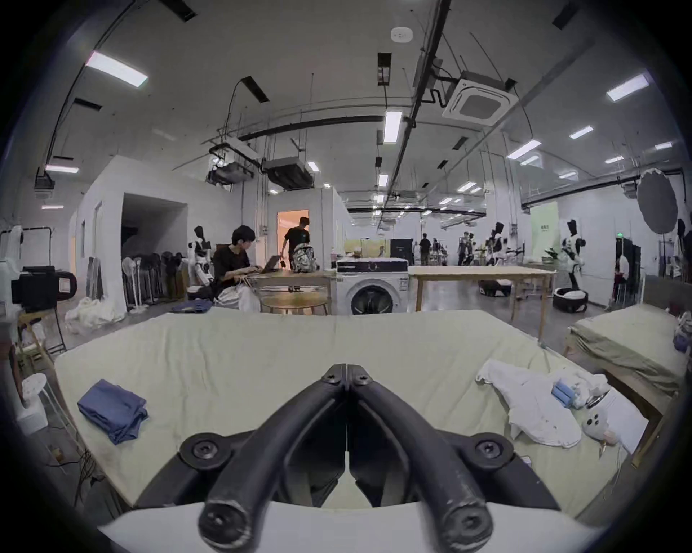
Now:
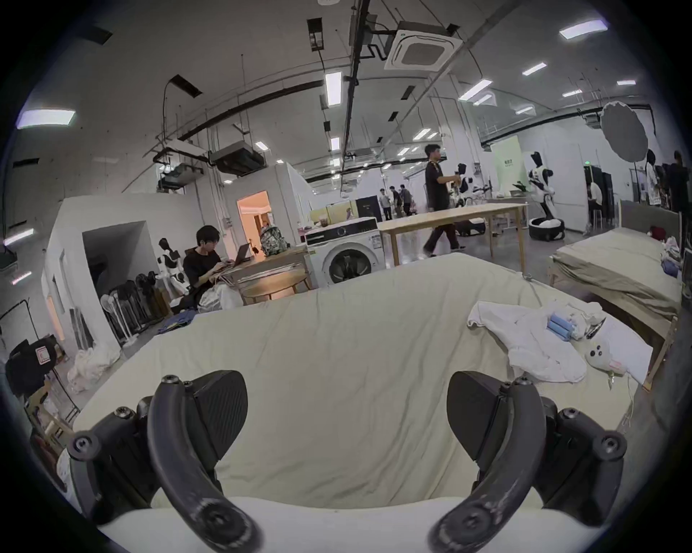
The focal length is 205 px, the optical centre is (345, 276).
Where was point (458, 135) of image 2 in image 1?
[501, 193]
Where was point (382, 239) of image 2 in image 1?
[409, 283]
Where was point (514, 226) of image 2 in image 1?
[539, 294]
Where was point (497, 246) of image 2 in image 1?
[518, 311]
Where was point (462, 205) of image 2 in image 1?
[492, 264]
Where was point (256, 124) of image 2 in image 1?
[312, 144]
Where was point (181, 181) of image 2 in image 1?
[230, 178]
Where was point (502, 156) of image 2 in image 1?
[540, 221]
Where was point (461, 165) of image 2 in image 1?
[498, 224]
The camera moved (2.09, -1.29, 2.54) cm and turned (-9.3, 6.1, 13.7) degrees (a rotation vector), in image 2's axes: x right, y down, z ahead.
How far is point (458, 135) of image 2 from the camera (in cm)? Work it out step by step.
In image 1: (501, 193)
Lens distortion: too large to triangulate
Estimated depth ≈ 492.2 cm
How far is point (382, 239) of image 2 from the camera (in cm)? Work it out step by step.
In image 1: (409, 283)
Lens distortion: small
With the camera's turn undone = (409, 283) rotated by (9.3, -6.1, -13.7) degrees = (382, 237)
Shift in y = 237 - 239 = -2 px, too small to triangulate
Estimated depth ≈ 167.6 cm
